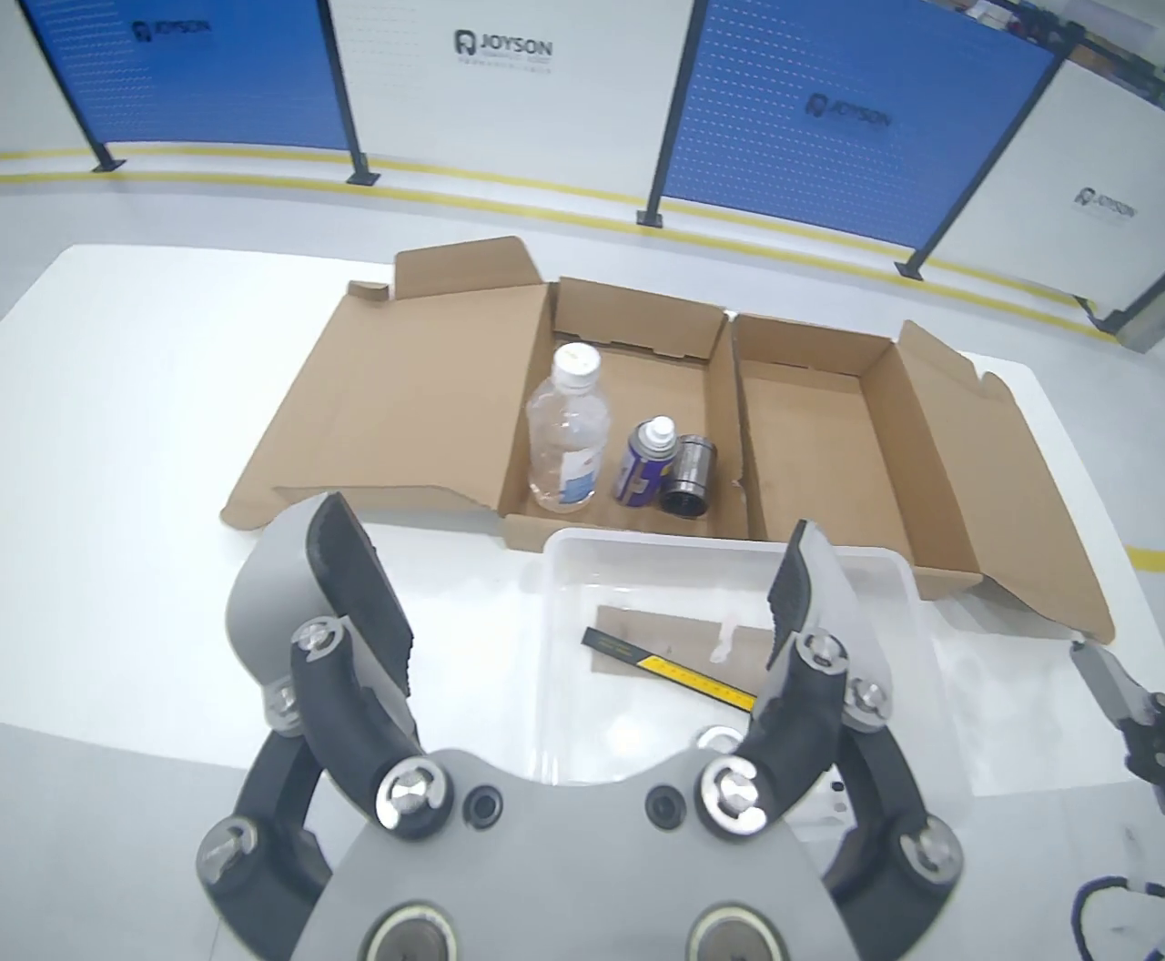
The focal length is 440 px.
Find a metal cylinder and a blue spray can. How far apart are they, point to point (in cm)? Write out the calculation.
Metal cylinder: pixel (685, 474), depth ≈ 42.2 cm
Blue spray can: pixel (649, 462), depth ≈ 38.0 cm
Difference in the image plane ≈ 4.3 cm
Depth difference = 42.2 - 38.0 = 4.2 cm
Total distance = √(difference in the image plane² + depth difference²) = √(4.3² + 4.2²) = 6.0 cm
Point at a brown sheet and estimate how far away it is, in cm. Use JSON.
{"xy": [657, 635], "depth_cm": 39.3}
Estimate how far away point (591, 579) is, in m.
0.412
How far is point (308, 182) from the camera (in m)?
2.104
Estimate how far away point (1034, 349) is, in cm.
204.6
